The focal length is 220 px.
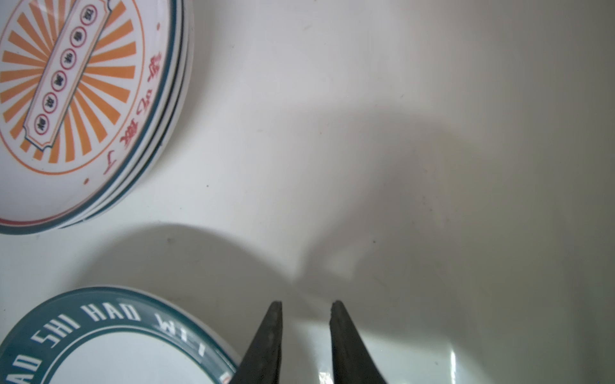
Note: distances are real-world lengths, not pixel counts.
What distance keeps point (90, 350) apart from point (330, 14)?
207mm

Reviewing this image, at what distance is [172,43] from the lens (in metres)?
0.095

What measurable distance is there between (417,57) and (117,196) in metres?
0.159

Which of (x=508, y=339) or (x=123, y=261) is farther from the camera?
(x=123, y=261)

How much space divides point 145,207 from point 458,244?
16.5cm

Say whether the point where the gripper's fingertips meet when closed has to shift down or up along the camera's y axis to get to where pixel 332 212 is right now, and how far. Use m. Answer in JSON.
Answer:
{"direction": "up", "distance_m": 0.040}

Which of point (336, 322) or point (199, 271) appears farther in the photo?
point (199, 271)

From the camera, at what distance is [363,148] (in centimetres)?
10.3

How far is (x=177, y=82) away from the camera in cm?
9.9

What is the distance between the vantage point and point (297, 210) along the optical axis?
4.28 inches

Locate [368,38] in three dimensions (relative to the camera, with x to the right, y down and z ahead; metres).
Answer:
(0.030, -0.067, 0.103)

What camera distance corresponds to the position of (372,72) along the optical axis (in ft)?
0.335

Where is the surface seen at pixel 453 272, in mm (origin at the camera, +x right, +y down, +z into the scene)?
(67, 36, 98)

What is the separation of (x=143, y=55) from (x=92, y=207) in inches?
2.97

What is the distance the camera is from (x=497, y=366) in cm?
9.4

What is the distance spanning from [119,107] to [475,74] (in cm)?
17.6

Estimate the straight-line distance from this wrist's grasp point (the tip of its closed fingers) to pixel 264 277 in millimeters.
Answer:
28

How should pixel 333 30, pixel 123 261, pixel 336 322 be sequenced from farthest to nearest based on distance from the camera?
pixel 123 261 > pixel 333 30 > pixel 336 322

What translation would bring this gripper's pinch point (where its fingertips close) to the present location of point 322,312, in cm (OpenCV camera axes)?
(0.9, 0.6, 1.2)

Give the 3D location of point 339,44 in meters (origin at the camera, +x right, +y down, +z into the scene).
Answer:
(0.016, -0.065, 0.105)

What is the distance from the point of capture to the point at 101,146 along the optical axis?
11.4 cm

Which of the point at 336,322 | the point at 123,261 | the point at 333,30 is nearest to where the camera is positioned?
the point at 336,322

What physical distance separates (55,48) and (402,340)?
0.775 ft

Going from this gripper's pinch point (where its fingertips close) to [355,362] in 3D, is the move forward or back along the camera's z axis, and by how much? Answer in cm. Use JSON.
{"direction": "back", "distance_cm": 3.2}

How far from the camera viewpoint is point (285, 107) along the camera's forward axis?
4.33 inches

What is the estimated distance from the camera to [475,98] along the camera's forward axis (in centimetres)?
9.8

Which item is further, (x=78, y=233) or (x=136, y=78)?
(x=78, y=233)
